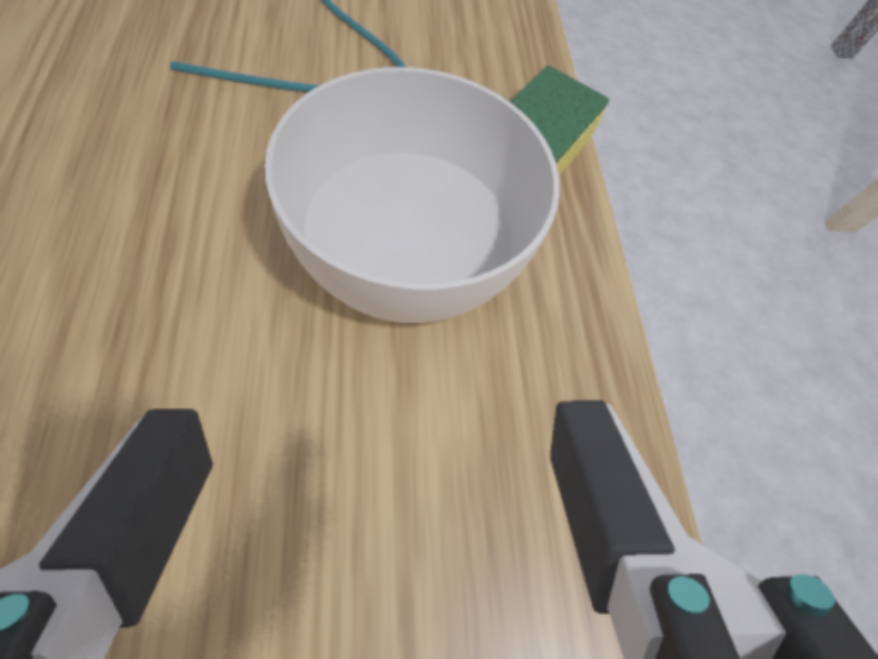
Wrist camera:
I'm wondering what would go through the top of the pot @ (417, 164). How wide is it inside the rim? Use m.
0.159 meters.

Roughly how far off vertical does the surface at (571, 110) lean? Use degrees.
90°.

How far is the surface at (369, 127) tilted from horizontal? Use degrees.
74°.

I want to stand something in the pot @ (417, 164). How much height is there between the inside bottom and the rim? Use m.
0.057 meters.

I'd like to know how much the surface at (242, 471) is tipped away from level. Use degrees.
0°.

